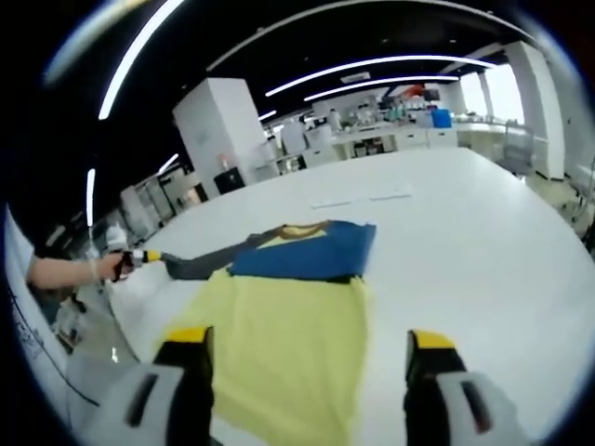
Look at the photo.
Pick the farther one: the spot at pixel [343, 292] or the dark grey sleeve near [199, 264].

the dark grey sleeve near [199, 264]

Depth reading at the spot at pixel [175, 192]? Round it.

4.80 meters

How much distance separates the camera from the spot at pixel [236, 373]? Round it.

0.20 meters

